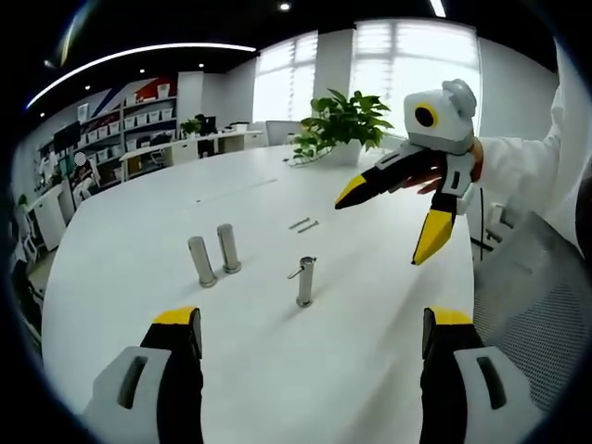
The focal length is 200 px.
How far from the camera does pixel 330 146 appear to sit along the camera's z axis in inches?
31.12

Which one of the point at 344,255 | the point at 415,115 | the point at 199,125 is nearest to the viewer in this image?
the point at 415,115

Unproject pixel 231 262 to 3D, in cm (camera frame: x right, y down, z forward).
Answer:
(-8.5, 5.3, 24.4)

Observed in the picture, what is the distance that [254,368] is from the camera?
13.9 cm

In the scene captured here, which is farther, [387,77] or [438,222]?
[387,77]

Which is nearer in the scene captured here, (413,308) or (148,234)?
(413,308)

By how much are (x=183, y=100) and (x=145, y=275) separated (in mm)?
5146

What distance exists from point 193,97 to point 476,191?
5780mm

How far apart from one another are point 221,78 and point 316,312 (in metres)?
5.905

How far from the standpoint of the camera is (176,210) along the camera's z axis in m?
0.403

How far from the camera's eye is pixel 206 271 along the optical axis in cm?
21.7

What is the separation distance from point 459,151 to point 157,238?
465 millimetres

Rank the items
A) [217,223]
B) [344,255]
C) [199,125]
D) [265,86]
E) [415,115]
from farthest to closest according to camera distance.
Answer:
[265,86], [199,125], [217,223], [344,255], [415,115]

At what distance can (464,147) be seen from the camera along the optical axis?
0.424 ft

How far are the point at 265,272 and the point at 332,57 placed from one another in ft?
10.174

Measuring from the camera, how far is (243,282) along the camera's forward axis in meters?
0.236

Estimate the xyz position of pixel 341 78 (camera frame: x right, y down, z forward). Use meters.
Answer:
(0.596, -1.995, 2.133)

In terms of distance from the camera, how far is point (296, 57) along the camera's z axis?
2554 mm

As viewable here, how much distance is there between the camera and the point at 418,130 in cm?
16.3

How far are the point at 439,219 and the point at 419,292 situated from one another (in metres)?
0.153

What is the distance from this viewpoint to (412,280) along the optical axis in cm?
23.9

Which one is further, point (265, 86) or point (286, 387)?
point (265, 86)

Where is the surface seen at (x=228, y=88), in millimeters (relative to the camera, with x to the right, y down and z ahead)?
(-1805, -3462, 4041)
